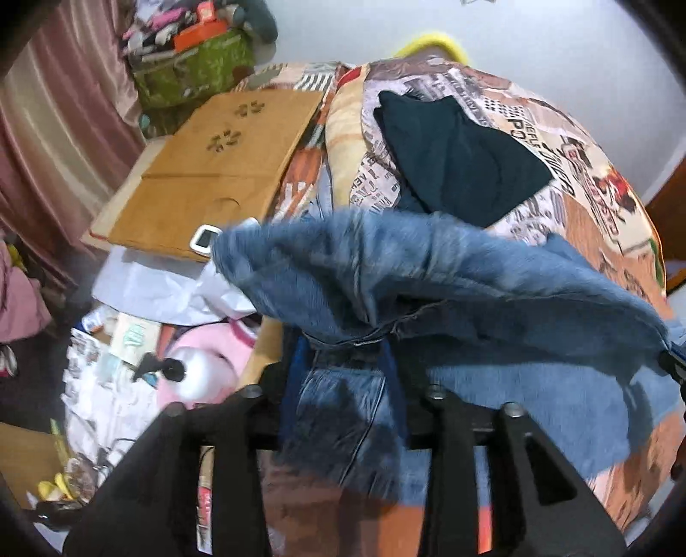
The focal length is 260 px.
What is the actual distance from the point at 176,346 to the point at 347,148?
43.3 cm

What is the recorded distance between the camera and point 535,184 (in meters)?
0.29

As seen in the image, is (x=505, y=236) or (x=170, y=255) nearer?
(x=505, y=236)

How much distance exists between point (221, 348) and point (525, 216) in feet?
1.51

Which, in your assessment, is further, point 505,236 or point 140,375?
point 505,236

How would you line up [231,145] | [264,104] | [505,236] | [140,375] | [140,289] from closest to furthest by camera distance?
[140,375] → [505,236] → [140,289] → [231,145] → [264,104]

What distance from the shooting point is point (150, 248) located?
1.162 feet

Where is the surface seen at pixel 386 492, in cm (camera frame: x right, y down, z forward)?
(3.0, 15.9, 14.3)

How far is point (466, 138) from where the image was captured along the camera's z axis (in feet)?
1.31

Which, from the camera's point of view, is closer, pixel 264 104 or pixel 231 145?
pixel 231 145

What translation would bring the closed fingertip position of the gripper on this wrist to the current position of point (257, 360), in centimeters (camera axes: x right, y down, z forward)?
(-8.9, 5.1, 11.9)

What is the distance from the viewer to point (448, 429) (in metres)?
0.06

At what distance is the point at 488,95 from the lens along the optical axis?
0.47 metres

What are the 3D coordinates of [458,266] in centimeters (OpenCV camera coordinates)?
(4.4, -0.4, 9.5)

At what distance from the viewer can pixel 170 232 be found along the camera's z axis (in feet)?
1.19

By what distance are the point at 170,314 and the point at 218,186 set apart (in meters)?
0.24

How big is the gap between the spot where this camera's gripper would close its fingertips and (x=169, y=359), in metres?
0.23

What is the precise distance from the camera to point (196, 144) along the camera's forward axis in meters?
0.46

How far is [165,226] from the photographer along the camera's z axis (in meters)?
0.37

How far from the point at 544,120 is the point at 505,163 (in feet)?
1.30

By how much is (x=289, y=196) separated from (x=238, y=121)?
0.866 feet

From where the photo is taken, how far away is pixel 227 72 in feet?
3.00

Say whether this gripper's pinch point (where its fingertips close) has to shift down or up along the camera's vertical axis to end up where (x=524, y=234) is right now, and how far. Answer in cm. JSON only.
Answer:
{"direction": "up", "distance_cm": 8.5}

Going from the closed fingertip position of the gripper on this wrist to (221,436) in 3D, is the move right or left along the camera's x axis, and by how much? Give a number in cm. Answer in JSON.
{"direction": "left", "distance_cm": 3.3}

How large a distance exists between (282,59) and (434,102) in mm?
1280

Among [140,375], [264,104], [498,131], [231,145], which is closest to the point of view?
[140,375]

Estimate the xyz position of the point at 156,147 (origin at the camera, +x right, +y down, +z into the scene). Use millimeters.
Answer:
(-718, -490, 723)
